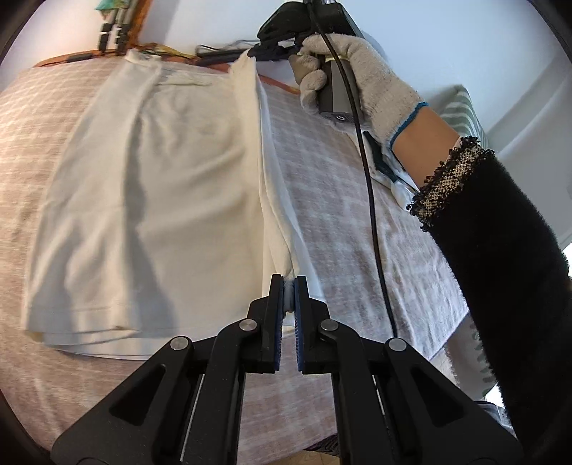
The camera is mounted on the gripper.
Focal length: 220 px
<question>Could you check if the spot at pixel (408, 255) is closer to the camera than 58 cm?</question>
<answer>Yes.</answer>
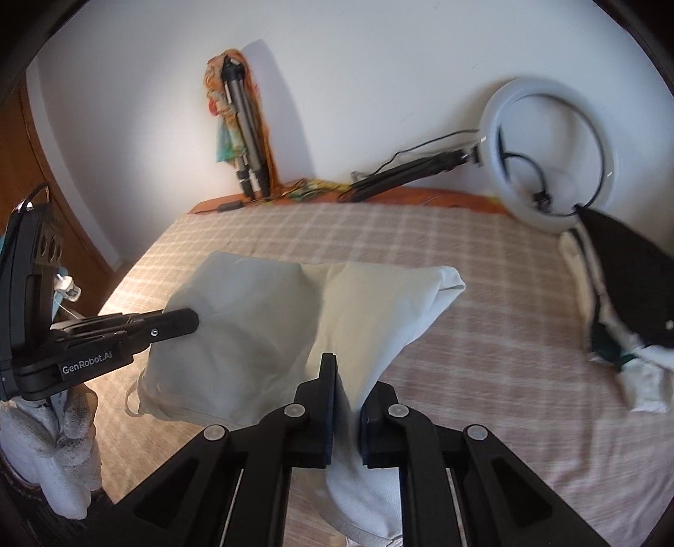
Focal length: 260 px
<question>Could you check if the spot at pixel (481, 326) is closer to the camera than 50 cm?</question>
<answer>Yes.</answer>
